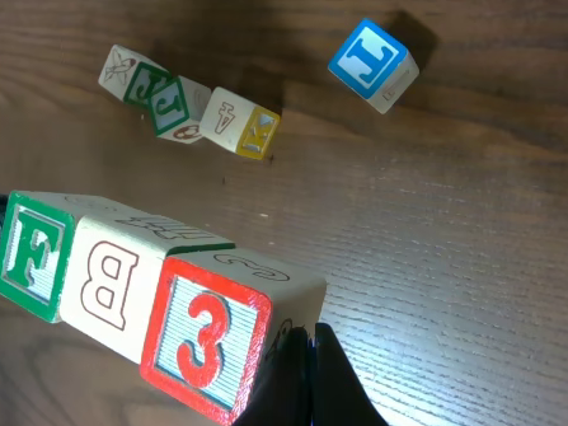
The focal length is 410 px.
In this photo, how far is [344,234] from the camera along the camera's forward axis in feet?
0.76

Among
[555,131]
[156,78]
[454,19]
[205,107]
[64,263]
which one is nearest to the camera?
[64,263]

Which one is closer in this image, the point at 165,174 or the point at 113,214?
the point at 113,214

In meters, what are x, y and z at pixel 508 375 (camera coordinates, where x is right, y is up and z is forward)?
(0.107, -0.077, 0.191)

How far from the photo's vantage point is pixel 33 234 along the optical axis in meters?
0.11

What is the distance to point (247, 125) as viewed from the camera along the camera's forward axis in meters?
0.23

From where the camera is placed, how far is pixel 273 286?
8.8 centimetres

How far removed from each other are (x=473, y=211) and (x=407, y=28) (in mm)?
103

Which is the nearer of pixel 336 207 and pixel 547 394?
pixel 547 394

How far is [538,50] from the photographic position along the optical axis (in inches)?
7.33

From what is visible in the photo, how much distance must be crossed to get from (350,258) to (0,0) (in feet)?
1.38

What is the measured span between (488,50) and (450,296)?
0.12 m

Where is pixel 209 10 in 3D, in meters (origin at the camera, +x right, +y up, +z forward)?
(-0.051, 0.137, 0.279)

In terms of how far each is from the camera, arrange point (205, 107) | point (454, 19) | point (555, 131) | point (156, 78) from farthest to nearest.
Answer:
point (156, 78)
point (205, 107)
point (454, 19)
point (555, 131)

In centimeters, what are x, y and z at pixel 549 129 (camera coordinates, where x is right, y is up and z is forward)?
(12.2, 3.9, 18.4)

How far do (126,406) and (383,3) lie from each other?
0.32 m

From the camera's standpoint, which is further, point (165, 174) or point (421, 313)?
point (165, 174)

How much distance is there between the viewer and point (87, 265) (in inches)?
4.08

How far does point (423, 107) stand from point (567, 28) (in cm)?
7.0

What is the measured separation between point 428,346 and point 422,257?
4.6cm

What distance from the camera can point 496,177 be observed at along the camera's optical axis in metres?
0.19

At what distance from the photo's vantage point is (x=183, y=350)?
0.09 metres

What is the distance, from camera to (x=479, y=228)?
197mm
